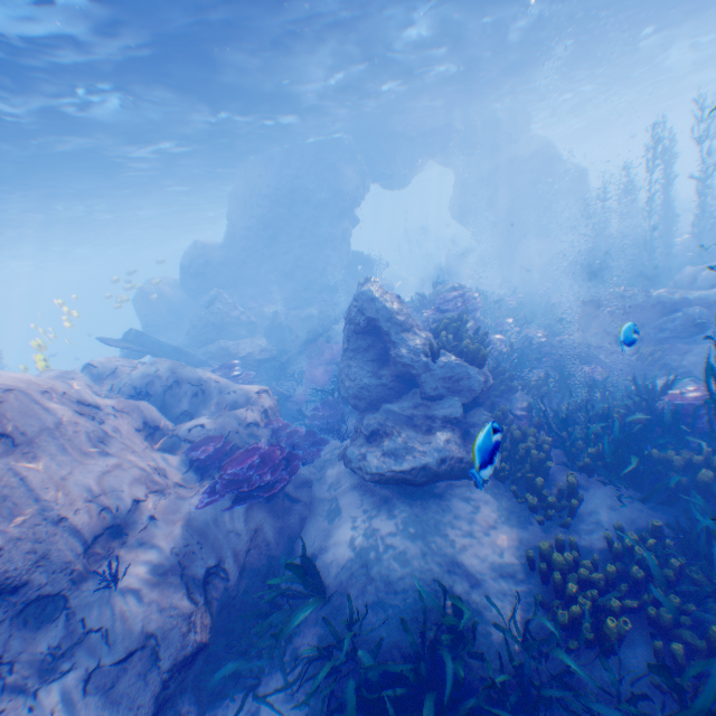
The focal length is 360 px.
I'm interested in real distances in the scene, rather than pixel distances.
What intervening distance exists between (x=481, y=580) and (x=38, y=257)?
55.6m

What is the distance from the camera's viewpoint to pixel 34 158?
16328mm

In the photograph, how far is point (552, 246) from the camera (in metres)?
26.4

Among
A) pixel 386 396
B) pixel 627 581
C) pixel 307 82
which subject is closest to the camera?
pixel 627 581

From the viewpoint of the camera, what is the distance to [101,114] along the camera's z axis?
1399 cm

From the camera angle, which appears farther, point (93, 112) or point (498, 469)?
point (93, 112)

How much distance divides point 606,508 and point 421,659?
13.7 ft

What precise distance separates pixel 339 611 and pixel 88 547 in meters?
4.29

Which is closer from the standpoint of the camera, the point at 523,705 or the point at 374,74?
the point at 523,705

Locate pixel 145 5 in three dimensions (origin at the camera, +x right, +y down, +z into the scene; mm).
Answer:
(-5473, -9112, 9242)

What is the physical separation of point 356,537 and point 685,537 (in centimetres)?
522

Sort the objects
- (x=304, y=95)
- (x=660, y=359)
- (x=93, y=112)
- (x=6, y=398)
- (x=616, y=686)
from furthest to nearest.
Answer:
1. (x=304, y=95)
2. (x=93, y=112)
3. (x=660, y=359)
4. (x=6, y=398)
5. (x=616, y=686)

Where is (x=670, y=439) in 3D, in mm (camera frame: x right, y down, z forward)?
(5827, 1512, 6672)

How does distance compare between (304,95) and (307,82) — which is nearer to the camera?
(307,82)

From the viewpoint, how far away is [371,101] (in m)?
19.1

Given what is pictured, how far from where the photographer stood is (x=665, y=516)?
6.00m

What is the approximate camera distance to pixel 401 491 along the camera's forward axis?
7.16 metres

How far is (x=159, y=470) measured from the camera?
25.5ft

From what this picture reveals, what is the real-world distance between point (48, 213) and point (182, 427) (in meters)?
26.6

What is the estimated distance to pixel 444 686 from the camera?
4578mm

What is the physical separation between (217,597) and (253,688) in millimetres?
1430

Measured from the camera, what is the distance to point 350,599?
5520 millimetres

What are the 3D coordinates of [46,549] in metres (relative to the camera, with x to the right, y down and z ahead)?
(-4.72, 2.90, 5.42)
